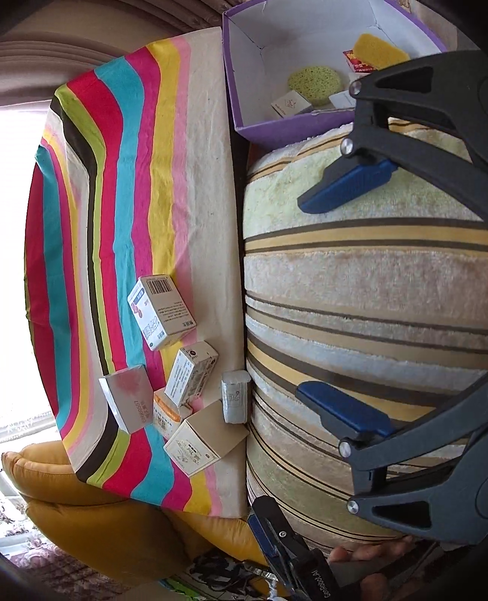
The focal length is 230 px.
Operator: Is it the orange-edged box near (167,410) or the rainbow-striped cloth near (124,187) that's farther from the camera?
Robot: The rainbow-striped cloth
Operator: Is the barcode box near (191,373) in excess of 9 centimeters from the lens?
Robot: Yes
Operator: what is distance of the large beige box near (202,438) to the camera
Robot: About 18.0 centimeters
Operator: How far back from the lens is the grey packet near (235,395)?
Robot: About 18.4 centimeters
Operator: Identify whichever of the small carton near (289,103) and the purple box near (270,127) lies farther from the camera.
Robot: The small carton
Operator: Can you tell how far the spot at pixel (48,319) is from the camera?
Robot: About 48.3 centimeters
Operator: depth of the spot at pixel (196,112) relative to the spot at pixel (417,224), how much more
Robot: About 12.7 centimeters
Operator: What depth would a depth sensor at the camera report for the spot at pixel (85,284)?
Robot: About 43.4 centimeters
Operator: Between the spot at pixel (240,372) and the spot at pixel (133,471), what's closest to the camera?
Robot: The spot at pixel (240,372)
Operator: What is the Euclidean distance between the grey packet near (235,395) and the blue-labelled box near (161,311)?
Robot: About 10.4 centimeters
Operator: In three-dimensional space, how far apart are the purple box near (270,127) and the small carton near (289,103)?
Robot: About 10.1 centimeters
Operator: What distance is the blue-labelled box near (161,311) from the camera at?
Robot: About 21.3 centimeters
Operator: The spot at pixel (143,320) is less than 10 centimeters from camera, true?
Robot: No
